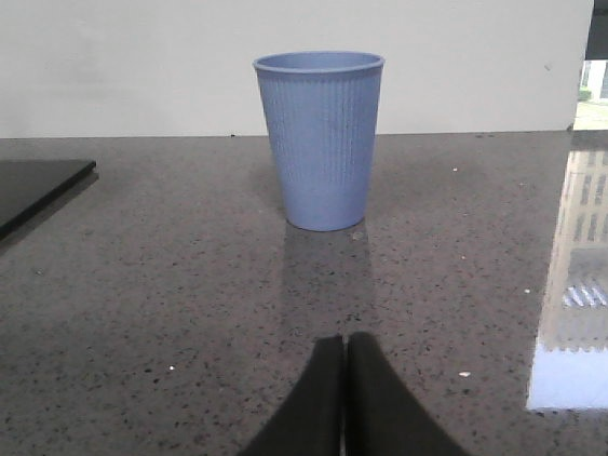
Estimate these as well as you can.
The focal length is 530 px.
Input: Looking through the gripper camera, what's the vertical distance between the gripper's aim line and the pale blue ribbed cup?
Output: up 0.011 meters
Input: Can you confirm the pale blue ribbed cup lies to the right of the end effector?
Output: no
